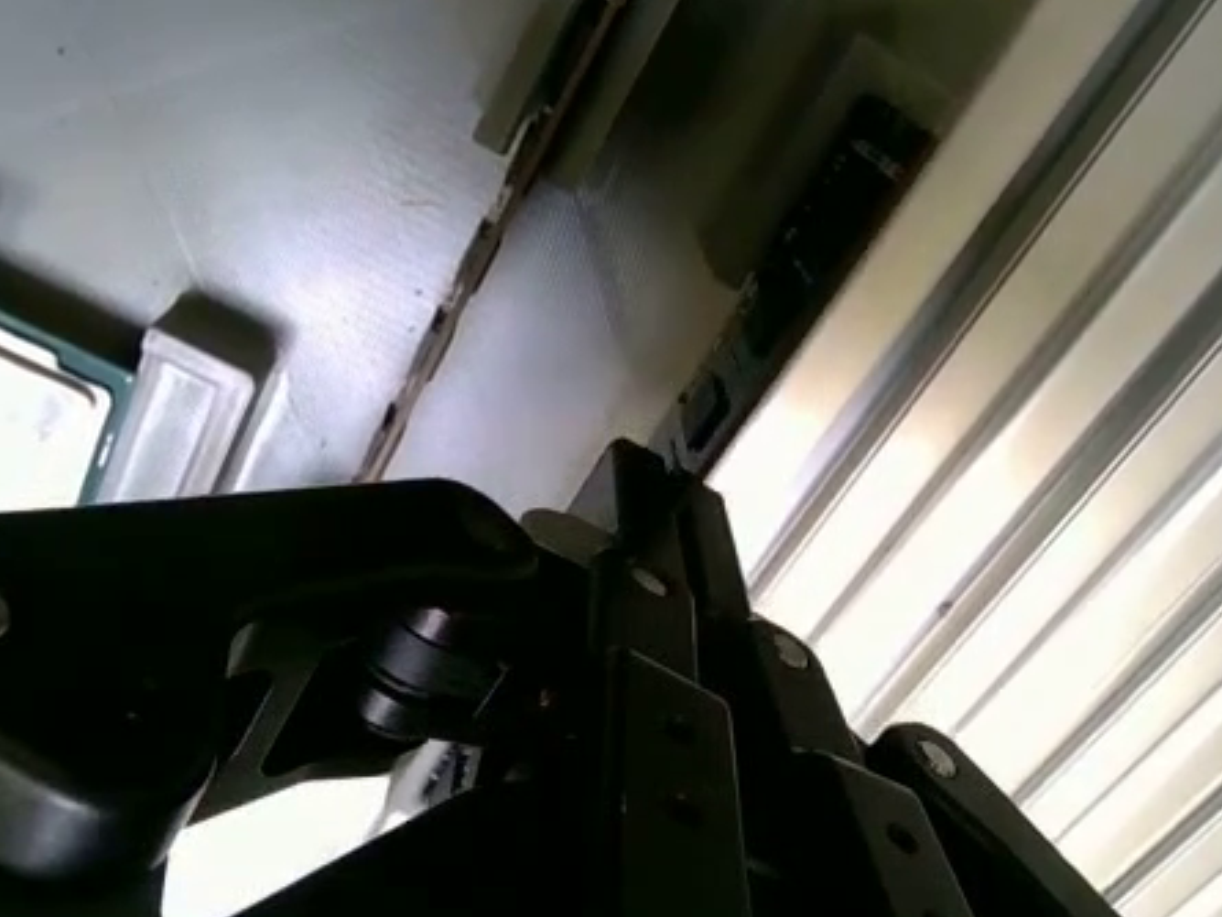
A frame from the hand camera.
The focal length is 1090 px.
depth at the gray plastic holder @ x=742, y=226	166 millimeters
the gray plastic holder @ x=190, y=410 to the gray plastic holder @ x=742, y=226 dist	90 millimeters
